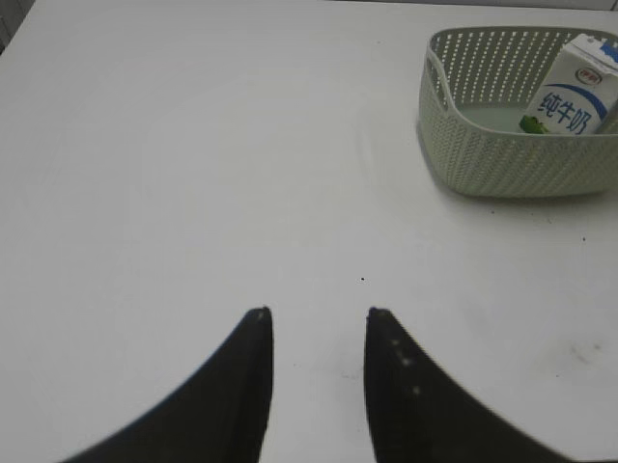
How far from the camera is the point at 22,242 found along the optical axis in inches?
14.75

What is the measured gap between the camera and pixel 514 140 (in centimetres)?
34.2

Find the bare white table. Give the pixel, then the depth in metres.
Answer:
(193, 173), 0.426 metres

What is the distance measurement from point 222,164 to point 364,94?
177 millimetres

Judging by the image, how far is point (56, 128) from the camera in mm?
456

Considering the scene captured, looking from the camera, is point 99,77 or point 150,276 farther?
point 99,77

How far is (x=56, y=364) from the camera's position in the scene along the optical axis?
12.47 inches

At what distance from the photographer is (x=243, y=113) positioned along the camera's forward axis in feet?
1.575

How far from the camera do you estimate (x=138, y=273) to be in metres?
0.359

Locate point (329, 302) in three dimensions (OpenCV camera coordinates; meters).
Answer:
(0.015, 0.064, 0.348)

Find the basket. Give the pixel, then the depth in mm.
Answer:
(502,165), 365 mm

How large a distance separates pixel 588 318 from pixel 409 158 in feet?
0.638

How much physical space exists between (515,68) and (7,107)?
0.503 m

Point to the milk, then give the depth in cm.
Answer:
(578, 91), 39.6 cm

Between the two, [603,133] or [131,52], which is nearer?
[603,133]

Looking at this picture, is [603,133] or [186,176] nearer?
[603,133]

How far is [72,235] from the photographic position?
0.379 metres

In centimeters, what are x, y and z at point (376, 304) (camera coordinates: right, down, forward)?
(4.9, 6.5, 34.8)

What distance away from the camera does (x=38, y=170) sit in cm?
42.2

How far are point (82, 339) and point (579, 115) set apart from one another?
1.393 feet
